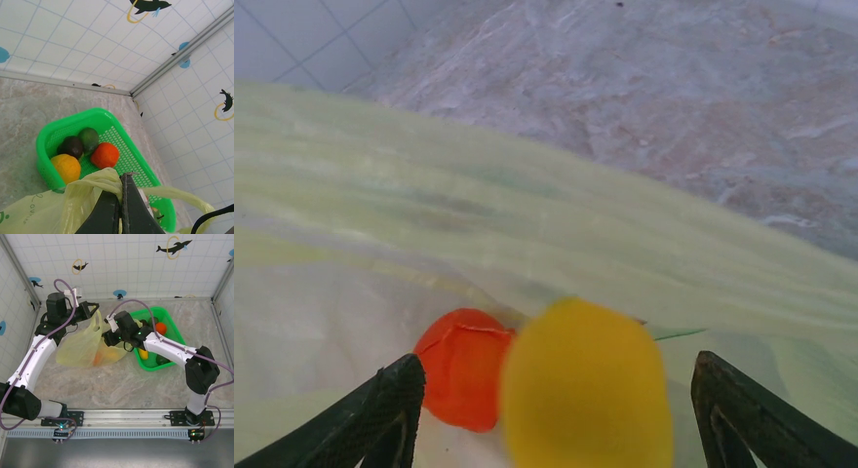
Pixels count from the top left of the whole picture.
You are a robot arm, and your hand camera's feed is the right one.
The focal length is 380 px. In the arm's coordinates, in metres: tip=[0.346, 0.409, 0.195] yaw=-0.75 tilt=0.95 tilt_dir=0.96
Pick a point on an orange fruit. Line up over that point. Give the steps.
Orange fruit: pixel (460, 366)
Spot straight below the gripper: (610, 411)
Offset right in the image ≈ -0.081 m
Offset up in the image ≈ 0.022 m
Image right, in the arm's axes = (cos(yaw), sin(yaw)) = (cos(-0.75), sin(-0.75)) = (0.732, -0.682)
Image up, in the arm's axes = (-sin(yaw), cos(yaw)) = (0.682, 0.732)
Move = offset right * image right + offset up * image up = -0.081 * (0.732, -0.682) + 0.022 * (0.682, 0.732) = (-0.044, 0.071) m
Target = tip + move = (0.346, 0.409) + (-0.044, 0.071) = (0.302, 0.480) m
Distance to move = sqrt((-0.044)^2 + 0.071^2) = 0.084 m
Lined up before the move (within 0.02 m)? 0.084 >= 0.02, so no
